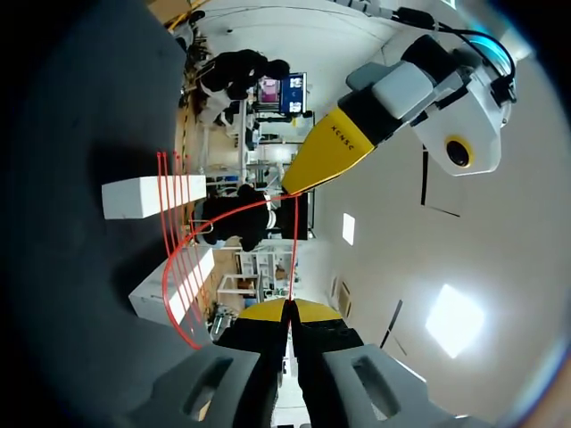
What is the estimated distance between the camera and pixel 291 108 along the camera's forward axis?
2142 mm

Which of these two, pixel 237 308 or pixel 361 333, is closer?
pixel 361 333

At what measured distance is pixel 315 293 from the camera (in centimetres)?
544.1

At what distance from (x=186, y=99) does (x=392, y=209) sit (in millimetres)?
3008

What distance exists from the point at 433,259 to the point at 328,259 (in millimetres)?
3926

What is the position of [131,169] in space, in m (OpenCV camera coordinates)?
(-0.335, -0.102, 0.282)

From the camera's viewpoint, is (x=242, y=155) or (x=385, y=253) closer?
(x=242, y=155)

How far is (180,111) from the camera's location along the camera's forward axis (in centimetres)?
157.7

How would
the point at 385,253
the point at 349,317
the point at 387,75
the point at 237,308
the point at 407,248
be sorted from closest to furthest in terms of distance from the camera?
the point at 387,75 → the point at 407,248 → the point at 385,253 → the point at 349,317 → the point at 237,308

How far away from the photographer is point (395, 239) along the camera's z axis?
2.26 m

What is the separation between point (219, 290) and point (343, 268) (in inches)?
110.51

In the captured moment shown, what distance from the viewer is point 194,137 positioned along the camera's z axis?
206.5 cm

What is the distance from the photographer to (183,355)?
0.40 m

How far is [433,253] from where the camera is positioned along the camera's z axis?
151.8 centimetres

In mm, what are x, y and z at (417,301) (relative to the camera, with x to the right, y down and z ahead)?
(1483, 973, 1661)

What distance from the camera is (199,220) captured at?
1.42 metres

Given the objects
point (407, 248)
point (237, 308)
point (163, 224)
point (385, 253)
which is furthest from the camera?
point (237, 308)

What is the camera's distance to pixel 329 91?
154.94 inches

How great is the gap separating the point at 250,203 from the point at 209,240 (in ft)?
1.53

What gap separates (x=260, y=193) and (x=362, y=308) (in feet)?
9.57

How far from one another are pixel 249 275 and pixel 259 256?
135.3 centimetres

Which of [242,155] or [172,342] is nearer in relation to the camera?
[172,342]

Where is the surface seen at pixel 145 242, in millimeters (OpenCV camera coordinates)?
(-336, 58, 341)
